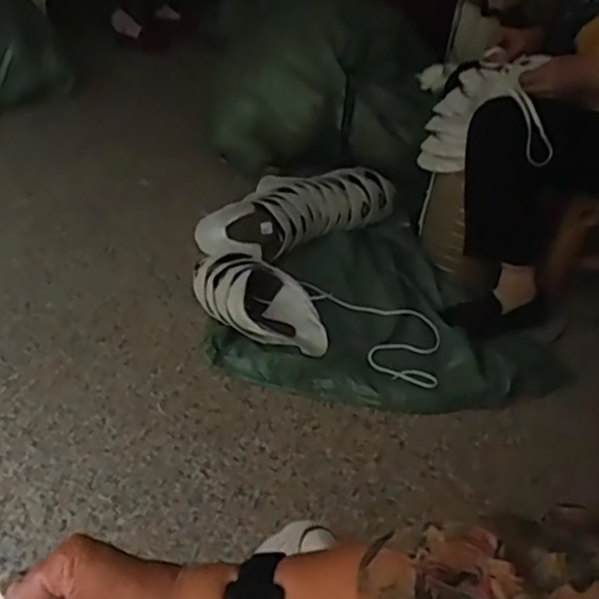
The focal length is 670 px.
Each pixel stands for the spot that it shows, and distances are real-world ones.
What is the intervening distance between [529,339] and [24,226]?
3.769 feet

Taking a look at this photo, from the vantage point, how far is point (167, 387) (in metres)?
1.22

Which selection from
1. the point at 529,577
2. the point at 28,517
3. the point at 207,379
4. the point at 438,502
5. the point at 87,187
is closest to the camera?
the point at 529,577

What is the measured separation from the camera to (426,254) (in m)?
1.53

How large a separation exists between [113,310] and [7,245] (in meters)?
0.33

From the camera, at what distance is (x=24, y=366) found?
1248 mm

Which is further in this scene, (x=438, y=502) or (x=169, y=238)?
(x=169, y=238)

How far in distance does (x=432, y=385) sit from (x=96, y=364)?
2.075 feet

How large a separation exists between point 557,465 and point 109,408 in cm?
79.2

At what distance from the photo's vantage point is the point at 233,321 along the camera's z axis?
131.6 cm

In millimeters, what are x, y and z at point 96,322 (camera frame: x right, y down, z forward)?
(-416, 47, 1359)

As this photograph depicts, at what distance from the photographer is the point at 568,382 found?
142.2 cm

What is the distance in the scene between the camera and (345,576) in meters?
0.37

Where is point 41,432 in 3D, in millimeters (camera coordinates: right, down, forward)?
(-438, 226, 1122)

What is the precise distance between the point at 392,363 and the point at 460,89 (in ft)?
1.88

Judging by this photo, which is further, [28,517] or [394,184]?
[394,184]

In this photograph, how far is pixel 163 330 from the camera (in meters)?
1.35

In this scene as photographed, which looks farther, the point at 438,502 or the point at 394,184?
the point at 394,184

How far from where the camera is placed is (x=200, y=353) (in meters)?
1.29

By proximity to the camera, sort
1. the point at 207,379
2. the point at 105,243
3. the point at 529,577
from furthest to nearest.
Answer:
the point at 105,243, the point at 207,379, the point at 529,577

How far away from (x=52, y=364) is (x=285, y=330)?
452 mm

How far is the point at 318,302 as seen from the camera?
142.0cm

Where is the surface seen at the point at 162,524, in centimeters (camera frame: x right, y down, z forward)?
(-20.5, 33.5, 99.4)
